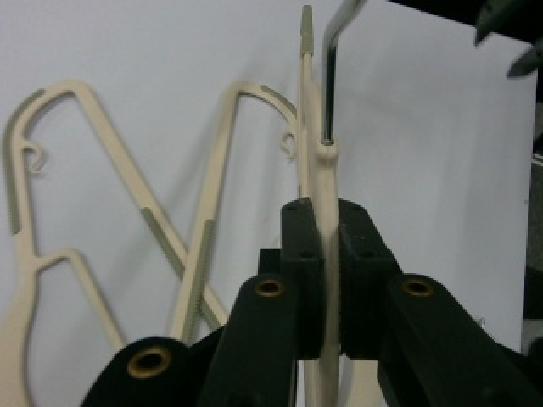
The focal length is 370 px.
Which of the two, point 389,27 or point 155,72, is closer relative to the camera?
point 155,72

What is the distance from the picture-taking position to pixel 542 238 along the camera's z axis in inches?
37.40

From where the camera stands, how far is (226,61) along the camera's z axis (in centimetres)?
33.4

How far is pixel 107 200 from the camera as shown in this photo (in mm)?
261

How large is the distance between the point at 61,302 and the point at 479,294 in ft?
0.893

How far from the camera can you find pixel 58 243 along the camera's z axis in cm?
24.4

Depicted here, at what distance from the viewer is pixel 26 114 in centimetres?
28.4

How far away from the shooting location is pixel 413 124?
315mm

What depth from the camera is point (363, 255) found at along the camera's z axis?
0.079m

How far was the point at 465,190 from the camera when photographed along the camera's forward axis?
288 mm

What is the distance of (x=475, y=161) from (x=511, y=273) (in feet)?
0.319

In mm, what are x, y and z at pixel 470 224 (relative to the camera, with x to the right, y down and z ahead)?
(153, 16, 274)

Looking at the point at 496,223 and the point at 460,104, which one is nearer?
the point at 496,223

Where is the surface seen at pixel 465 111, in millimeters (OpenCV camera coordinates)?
(179, -85, 328)

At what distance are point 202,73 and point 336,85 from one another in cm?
11.9

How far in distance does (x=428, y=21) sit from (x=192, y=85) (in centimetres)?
26.0

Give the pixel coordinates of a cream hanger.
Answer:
(323, 170)
